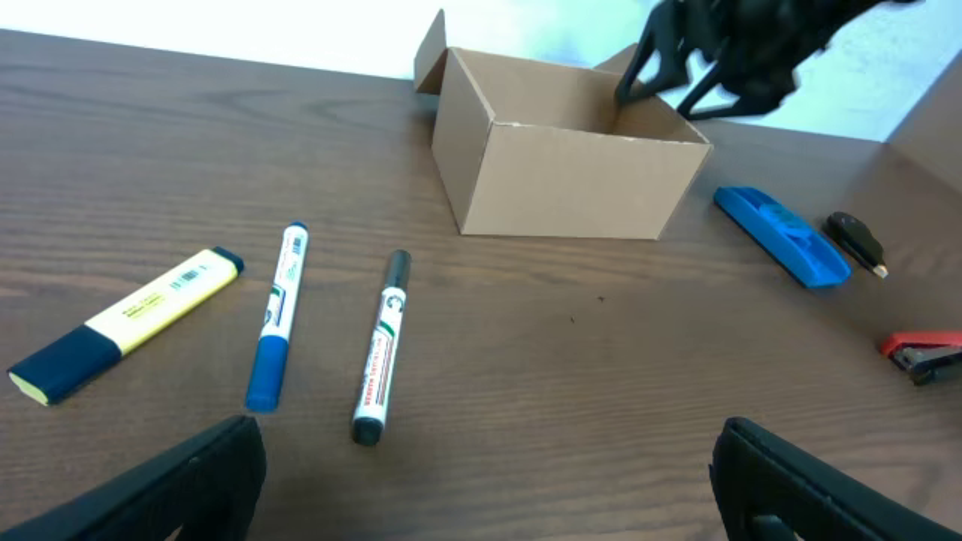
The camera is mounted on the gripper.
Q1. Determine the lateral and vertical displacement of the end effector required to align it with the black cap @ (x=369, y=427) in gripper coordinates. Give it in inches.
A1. Left by 2.2 in; down by 4.0 in.

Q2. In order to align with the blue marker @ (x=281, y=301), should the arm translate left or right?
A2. Left.

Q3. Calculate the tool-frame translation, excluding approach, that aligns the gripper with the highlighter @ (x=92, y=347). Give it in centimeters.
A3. Left by 18.7 cm; down by 6.2 cm.

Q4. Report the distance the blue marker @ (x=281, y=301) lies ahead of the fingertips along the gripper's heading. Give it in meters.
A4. ~0.171 m.

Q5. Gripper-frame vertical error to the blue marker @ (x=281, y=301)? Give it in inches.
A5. Down by 2.6 in.

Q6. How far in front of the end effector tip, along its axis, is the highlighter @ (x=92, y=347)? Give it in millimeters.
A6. ~120 mm.

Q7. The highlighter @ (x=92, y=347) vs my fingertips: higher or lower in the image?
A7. Higher.

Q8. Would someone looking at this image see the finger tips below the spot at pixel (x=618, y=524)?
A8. No.

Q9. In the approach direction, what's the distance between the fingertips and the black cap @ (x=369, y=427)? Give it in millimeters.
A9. ~109 mm.

